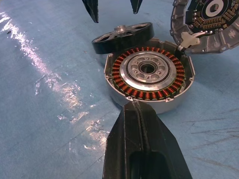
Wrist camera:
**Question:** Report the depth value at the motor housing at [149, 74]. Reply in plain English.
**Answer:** The camera depth at the motor housing at [149, 74] is 154 mm.

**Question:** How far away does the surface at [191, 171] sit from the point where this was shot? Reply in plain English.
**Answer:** The surface at [191, 171] appears at a camera distance of 124 mm.

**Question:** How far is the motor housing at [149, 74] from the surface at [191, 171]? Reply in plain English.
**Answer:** Measured in 3D, the distance from the motor housing at [149, 74] to the surface at [191, 171] is 95 mm.

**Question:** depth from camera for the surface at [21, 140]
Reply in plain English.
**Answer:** Along the camera's viewing axis, the surface at [21, 140] is 154 mm out.

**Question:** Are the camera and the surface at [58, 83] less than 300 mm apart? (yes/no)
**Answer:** Yes.

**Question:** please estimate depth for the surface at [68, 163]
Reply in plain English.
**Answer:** The photo places the surface at [68, 163] at a depth of 137 mm.

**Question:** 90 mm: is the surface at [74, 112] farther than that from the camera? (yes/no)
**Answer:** Yes.

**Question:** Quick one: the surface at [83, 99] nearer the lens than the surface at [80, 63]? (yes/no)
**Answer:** Yes.

